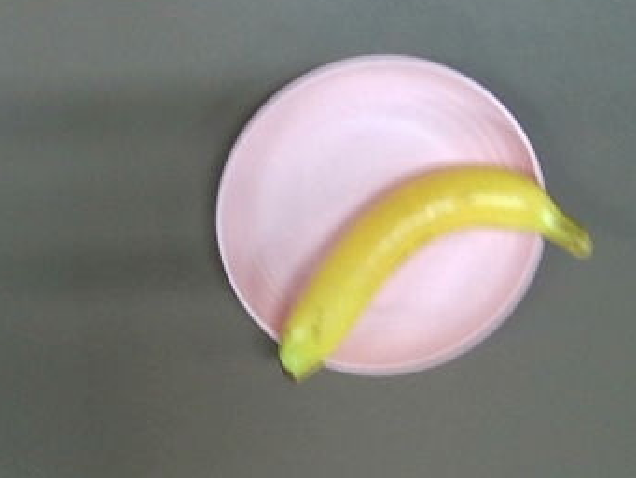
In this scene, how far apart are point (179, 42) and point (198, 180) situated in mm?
87

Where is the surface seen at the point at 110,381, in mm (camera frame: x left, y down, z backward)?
(147, 101, -497)

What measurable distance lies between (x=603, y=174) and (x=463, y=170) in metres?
0.10

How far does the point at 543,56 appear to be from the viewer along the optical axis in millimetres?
451

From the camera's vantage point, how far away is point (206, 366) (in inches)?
19.53

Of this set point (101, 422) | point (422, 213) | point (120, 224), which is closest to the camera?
point (422, 213)

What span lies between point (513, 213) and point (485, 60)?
3.79 inches

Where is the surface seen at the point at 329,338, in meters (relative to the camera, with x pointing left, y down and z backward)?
(-0.006, 0.060, -0.438)

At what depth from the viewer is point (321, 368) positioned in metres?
0.50

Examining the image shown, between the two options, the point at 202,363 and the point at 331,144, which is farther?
the point at 202,363

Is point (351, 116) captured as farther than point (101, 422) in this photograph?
No

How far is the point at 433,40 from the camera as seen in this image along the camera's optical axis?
445 millimetres

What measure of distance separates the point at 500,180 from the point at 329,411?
19.8 centimetres

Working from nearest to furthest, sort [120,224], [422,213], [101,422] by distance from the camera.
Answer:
[422,213] → [120,224] → [101,422]

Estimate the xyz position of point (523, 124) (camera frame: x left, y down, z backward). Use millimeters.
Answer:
(-124, -70, -461)

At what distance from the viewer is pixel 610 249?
484 mm

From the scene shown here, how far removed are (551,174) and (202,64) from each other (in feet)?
0.75

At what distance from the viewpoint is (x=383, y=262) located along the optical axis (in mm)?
430

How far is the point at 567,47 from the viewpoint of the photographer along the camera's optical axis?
0.45m

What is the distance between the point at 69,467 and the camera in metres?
0.51

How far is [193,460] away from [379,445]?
0.13m

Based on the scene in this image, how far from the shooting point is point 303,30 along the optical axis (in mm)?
441
